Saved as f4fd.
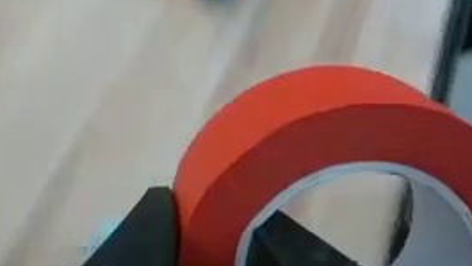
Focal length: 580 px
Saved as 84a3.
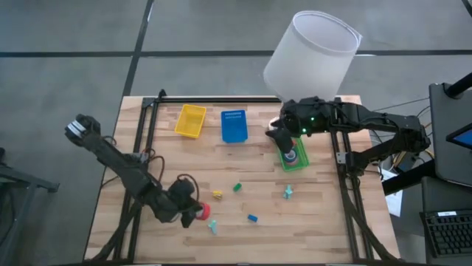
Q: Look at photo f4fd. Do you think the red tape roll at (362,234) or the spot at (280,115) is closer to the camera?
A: The spot at (280,115) sits closer.
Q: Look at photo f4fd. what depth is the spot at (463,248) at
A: It's 4.2 inches away.
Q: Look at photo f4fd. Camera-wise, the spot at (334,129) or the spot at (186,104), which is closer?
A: the spot at (334,129)
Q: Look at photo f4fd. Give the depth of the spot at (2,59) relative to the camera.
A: 8.9 inches.
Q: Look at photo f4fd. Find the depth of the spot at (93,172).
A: 9.5 inches from the camera.
